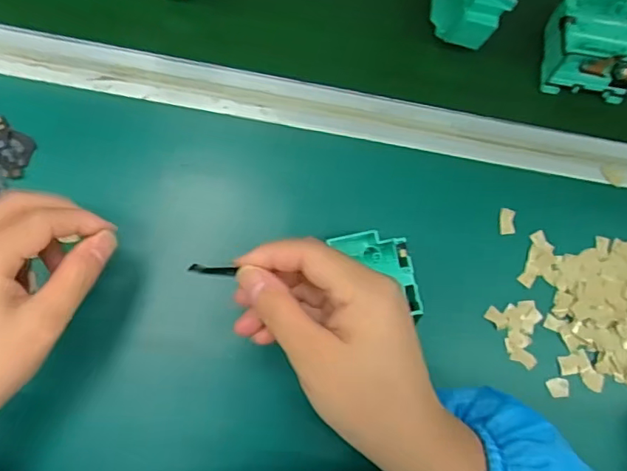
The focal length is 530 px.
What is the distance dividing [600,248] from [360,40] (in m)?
0.270

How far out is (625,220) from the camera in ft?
1.407

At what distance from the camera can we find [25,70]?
0.397 meters

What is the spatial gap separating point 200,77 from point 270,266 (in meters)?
0.199

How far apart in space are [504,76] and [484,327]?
21.0cm

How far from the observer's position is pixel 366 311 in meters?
0.258

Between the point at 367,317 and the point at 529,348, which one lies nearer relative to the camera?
the point at 367,317

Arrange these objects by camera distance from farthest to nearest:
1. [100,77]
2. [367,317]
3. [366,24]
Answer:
[366,24] → [100,77] → [367,317]

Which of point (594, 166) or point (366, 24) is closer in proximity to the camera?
point (594, 166)

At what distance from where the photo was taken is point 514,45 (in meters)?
0.446

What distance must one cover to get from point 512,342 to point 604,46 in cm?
24.0

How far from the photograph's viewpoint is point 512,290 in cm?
42.0

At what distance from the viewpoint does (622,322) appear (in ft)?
1.351

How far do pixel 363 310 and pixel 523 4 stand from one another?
34.6 centimetres

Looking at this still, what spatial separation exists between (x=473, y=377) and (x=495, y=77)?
0.247 m

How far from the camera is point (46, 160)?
569 mm

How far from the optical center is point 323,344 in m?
0.259

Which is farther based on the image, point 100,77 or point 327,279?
point 100,77

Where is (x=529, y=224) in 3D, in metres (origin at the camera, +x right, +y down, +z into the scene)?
(0.171, -0.009, 0.425)

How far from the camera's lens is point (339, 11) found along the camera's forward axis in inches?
18.85

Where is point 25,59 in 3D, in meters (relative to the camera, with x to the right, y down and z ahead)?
(-0.223, -0.136, 0.400)

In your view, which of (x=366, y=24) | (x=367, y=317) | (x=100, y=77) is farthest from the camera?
(x=366, y=24)

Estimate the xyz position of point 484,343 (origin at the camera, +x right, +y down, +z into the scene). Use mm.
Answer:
(131, 83, 415)
